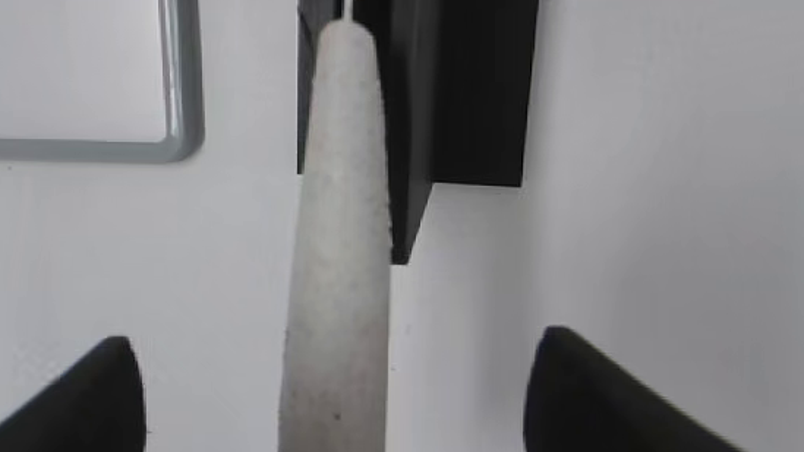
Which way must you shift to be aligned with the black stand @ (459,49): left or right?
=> right
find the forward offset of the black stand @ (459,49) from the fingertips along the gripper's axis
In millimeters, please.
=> 141
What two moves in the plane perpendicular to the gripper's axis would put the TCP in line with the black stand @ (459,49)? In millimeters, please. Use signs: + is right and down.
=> 43, -33
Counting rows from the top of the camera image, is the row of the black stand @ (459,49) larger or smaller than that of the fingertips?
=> smaller
